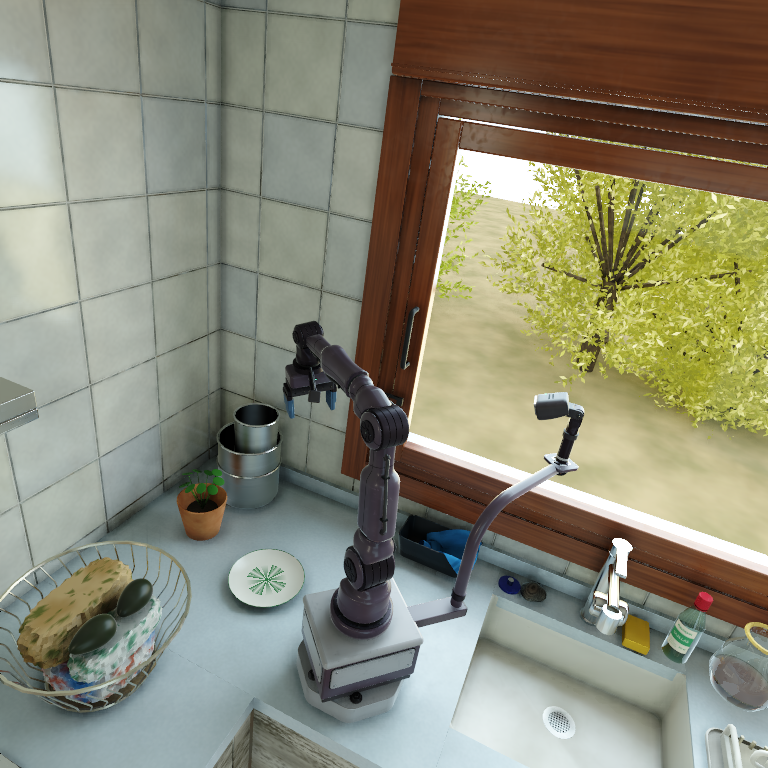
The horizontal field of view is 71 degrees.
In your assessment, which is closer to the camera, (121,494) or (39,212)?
(39,212)

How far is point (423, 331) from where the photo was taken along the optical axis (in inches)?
53.51

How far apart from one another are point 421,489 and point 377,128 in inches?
37.06

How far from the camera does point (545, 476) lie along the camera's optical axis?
1184 mm

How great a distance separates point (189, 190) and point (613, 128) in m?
0.981

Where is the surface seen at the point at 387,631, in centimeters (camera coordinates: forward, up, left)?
(108.6, -49.7, -0.7)

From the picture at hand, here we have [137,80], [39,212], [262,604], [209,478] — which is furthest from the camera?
[209,478]

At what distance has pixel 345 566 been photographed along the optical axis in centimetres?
104.8

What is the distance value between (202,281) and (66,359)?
17.42 inches

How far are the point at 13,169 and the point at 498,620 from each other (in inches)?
58.84

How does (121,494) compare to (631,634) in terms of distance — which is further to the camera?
(121,494)

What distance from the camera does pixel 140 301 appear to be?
51.62 inches

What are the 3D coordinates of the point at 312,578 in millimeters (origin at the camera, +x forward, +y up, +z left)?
(1404, -505, 186)

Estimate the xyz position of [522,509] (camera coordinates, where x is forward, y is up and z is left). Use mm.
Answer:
(1442, -335, -369)

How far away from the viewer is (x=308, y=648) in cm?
113.0

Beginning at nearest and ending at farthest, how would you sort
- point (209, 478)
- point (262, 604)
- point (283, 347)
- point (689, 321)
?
point (262, 604) < point (283, 347) < point (209, 478) < point (689, 321)

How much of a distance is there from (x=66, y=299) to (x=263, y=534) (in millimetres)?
786

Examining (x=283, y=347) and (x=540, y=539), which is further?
(x=283, y=347)

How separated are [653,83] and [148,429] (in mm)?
1397

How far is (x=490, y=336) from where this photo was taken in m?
5.915

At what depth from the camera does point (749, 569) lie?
1.255 m

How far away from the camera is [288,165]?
4.438 feet

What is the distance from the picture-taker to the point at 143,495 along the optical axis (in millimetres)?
1538
